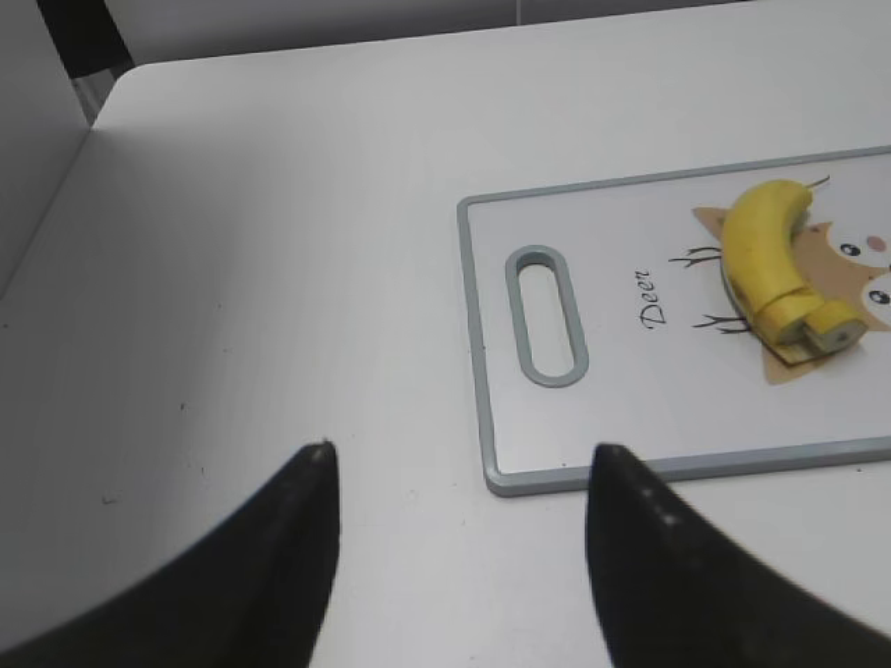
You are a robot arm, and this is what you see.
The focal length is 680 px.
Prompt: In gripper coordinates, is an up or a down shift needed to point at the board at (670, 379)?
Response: down

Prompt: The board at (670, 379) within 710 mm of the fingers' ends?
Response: yes

